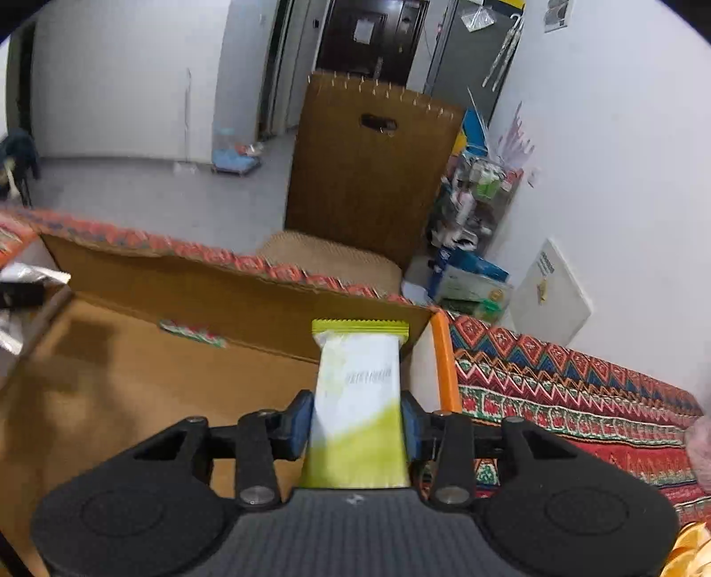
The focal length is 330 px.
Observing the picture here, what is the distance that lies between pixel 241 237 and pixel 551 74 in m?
1.860

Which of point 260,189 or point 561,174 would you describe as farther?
point 260,189

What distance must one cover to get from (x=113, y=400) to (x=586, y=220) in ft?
3.763

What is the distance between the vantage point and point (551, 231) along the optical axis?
1.032m

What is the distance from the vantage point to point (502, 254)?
1448 mm

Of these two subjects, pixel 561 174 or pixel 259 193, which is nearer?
pixel 561 174

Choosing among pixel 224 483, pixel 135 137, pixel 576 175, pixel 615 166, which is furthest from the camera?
pixel 135 137

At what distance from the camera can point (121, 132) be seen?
1970 millimetres

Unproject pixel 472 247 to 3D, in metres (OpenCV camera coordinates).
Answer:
(0.610, -0.390, 1.646)

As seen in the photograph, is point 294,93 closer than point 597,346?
No

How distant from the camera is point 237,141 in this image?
2.460 meters

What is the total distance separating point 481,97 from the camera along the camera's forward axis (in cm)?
195.3

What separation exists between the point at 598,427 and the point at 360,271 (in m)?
0.649

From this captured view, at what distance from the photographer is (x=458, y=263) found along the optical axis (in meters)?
1.394

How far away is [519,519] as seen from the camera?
4.5 centimetres

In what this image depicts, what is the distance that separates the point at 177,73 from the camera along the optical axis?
5.458 feet

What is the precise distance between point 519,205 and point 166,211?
1979 mm

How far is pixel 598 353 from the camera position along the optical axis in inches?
26.00

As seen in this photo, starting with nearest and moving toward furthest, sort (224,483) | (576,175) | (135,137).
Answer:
(224,483), (576,175), (135,137)

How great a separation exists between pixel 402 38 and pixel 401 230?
3856 millimetres

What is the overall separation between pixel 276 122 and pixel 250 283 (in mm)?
3758

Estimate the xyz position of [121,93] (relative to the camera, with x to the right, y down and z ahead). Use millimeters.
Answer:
(-1971, -1902, 1725)

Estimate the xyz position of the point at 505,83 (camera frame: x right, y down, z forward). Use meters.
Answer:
(1.099, -1.761, 1.793)
